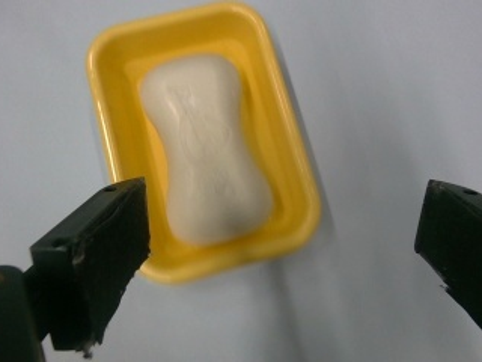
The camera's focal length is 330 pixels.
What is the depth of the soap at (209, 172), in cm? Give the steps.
Real span ≈ 8.8 cm
Edges: (178, 59), (229, 241)
Span in the image = √((229 - 178)² + (241 - 59)²) = 189 px
Depth = focal length × real span / span in the image = 330 × 8.8 / 189 = 15.4 cm
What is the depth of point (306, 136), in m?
0.20
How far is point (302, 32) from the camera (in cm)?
20.4
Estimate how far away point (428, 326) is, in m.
0.18
